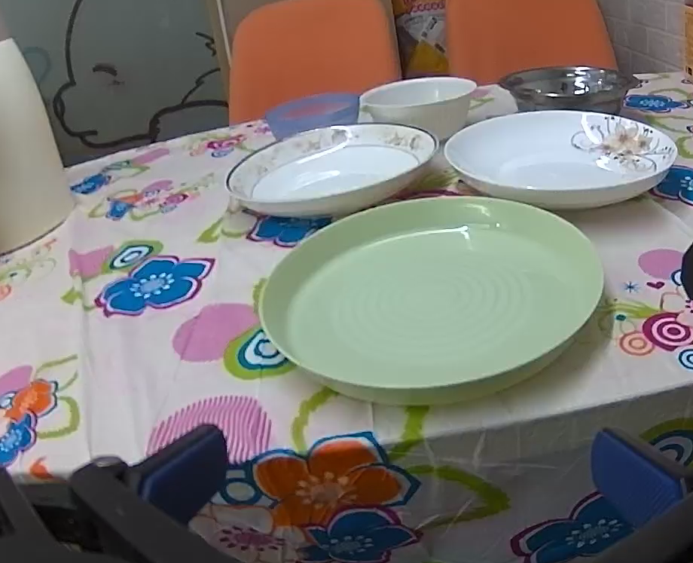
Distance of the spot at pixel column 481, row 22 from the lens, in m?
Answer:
1.05 meters
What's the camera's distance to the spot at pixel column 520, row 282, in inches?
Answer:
12 inches
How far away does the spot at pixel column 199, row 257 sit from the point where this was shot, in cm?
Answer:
40 centimeters
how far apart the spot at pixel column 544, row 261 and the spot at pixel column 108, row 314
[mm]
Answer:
281 millimeters
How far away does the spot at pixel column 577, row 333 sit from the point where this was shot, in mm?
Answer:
227 millimeters
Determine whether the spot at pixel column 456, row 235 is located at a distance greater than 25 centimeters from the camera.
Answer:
yes
